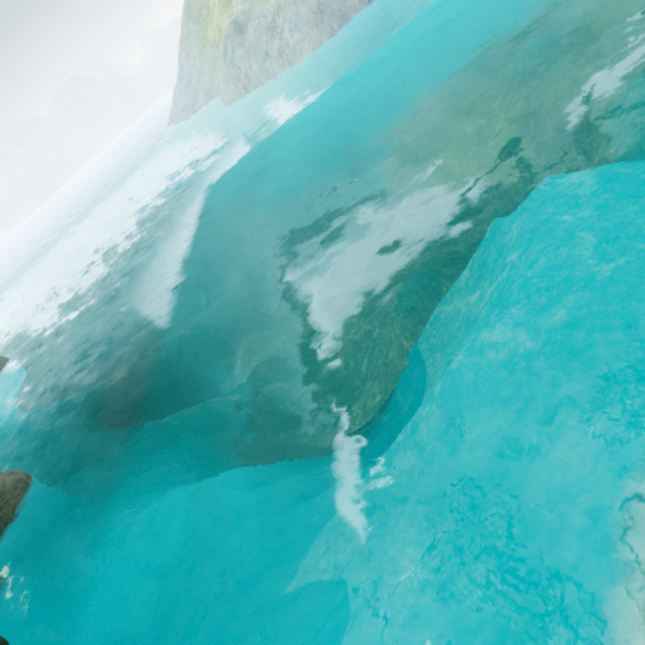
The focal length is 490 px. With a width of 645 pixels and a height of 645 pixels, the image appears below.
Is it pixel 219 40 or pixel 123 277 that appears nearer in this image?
pixel 219 40

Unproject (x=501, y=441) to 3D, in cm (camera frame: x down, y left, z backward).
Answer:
(128, -192, -495)

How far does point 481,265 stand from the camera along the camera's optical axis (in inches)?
364

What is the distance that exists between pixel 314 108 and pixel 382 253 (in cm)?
1057

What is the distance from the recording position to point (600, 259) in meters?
5.57

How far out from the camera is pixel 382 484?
263 inches

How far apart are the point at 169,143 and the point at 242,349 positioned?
146ft

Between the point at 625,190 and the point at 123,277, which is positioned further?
the point at 123,277

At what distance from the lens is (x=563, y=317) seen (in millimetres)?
5411

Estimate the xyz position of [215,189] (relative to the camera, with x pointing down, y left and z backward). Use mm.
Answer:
(-11162, 8753, -42998)

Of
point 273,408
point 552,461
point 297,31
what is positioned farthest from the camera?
point 297,31

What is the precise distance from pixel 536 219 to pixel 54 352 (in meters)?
54.7

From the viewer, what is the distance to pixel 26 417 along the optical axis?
22539 millimetres

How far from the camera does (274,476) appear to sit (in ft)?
32.0

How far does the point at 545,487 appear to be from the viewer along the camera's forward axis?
4277 mm

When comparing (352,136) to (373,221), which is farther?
(352,136)

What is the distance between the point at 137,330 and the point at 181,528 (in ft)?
91.7

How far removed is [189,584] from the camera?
774cm

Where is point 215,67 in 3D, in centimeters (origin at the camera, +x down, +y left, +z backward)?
(-2567, 1046, -5193)

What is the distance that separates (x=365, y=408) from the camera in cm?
1484

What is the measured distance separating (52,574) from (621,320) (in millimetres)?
11005

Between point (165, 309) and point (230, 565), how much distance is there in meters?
30.1

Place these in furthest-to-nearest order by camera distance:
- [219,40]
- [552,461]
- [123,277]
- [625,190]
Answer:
[123,277]
[219,40]
[625,190]
[552,461]
